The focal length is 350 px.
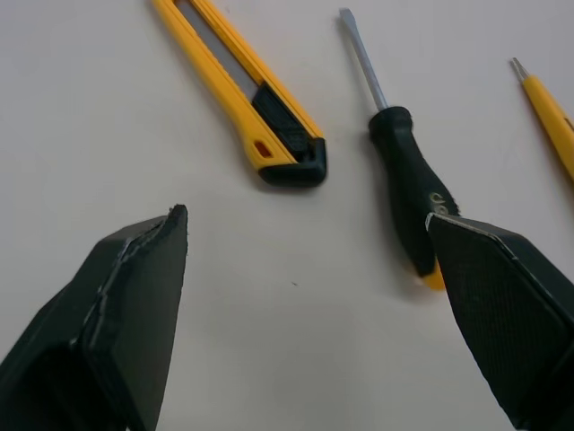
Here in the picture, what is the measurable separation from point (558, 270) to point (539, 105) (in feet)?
0.584

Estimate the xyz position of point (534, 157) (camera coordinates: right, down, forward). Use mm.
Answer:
(132, -31, 185)

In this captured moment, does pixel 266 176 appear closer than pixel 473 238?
No

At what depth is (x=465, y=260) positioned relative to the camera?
0.080 meters

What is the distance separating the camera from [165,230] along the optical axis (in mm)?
81

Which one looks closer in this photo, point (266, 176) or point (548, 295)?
point (548, 295)

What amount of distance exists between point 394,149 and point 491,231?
0.101 meters

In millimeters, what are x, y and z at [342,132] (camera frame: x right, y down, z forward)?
(30, -43, 184)

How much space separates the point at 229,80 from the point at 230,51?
0.85 inches

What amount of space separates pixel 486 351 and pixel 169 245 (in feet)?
0.239

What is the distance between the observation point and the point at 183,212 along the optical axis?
9.7cm

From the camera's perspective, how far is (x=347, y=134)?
184 mm

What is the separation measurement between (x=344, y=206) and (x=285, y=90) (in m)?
0.065

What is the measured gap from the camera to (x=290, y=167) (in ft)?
0.540

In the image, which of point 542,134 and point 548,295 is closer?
point 548,295

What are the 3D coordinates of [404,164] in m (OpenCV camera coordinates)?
(0.055, -0.023, 0.162)

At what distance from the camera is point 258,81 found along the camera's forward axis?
18.0 centimetres

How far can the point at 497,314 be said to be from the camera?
0.226ft

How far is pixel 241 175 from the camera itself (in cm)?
17.3

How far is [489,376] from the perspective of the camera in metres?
0.072

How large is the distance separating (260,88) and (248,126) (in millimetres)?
24
